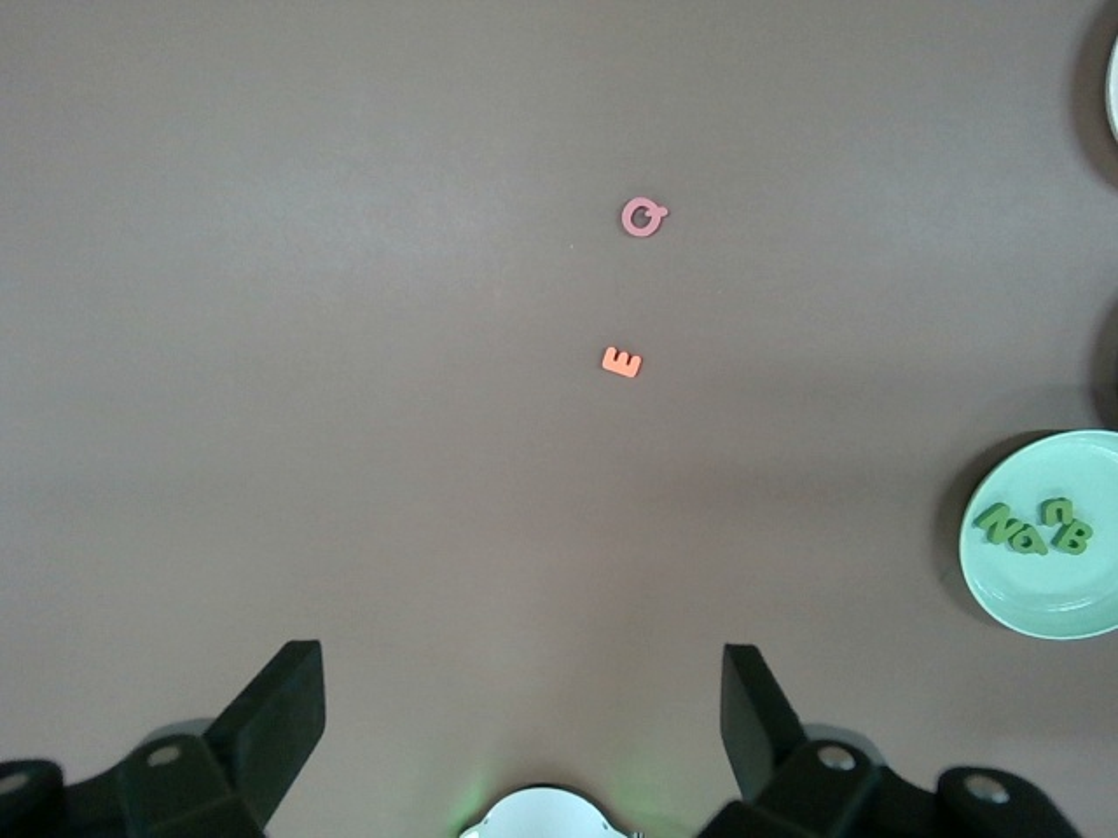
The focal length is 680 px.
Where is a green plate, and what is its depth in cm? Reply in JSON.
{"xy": [1057, 594], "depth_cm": 63.3}
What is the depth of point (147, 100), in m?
0.593
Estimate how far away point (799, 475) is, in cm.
63.0
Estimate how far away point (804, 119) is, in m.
0.565
